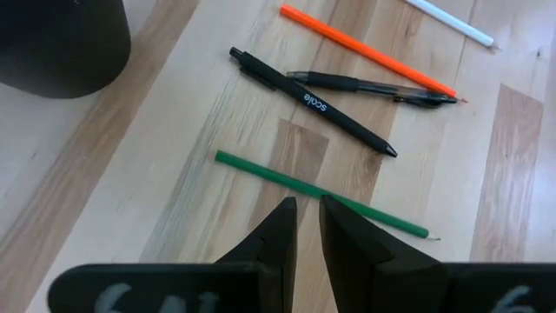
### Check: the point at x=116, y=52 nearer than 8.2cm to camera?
no

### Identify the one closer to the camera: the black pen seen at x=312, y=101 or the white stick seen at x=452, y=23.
black pen

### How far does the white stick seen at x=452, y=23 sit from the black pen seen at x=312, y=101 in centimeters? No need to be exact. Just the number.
16

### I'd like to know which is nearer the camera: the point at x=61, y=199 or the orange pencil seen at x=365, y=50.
point at x=61, y=199

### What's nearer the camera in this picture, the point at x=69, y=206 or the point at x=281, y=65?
point at x=69, y=206

